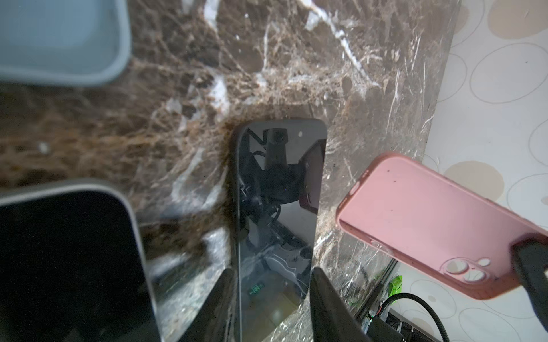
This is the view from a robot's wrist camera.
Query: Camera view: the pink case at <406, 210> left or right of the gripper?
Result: right
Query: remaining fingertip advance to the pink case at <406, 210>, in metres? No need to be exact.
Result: 0.06
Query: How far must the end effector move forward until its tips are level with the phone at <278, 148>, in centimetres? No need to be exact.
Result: 4
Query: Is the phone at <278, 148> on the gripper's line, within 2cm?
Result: No
